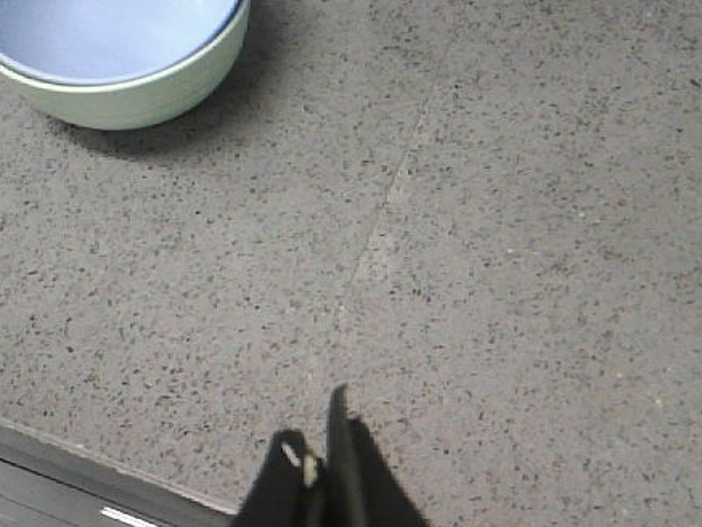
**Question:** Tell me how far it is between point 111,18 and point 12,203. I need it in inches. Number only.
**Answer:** 4.4

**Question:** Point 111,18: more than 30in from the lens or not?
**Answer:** nope

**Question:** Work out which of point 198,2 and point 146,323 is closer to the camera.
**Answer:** point 146,323

